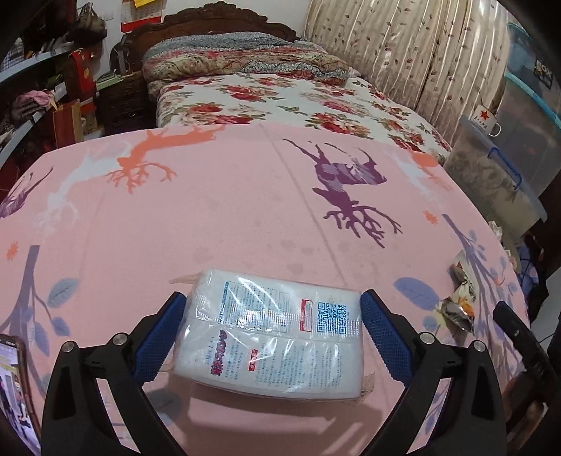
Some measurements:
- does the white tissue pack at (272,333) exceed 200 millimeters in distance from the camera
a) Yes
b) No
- b)
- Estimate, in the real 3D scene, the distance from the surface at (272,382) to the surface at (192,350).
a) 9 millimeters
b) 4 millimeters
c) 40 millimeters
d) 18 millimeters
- c)
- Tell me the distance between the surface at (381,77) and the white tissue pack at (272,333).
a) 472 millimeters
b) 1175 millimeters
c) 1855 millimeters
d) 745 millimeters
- c)
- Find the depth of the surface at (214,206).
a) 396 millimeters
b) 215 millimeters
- b)
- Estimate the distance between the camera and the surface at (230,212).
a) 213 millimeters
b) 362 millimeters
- a)
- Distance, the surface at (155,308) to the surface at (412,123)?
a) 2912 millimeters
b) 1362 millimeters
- b)
